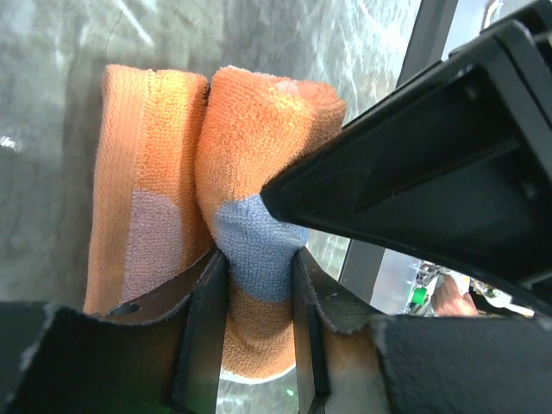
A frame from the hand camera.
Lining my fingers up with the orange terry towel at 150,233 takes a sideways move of 0.04 m to the left.
